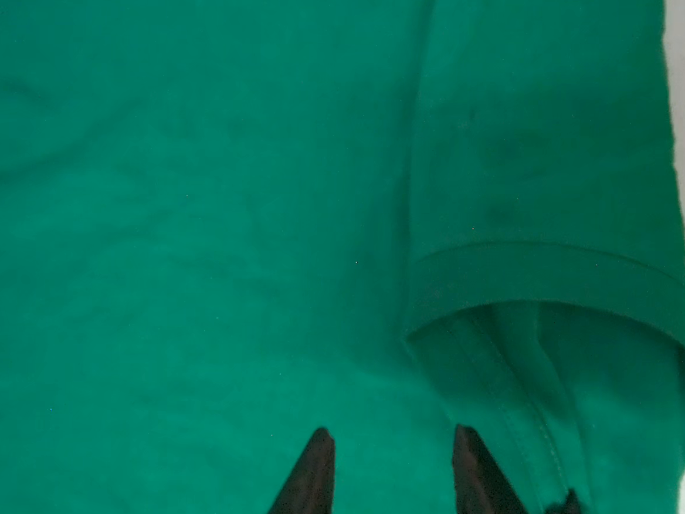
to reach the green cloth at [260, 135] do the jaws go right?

No.

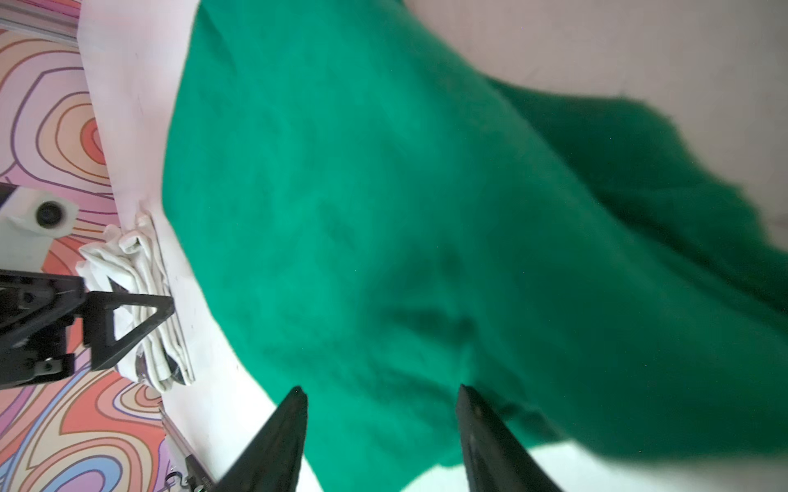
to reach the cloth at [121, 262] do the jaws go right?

No.

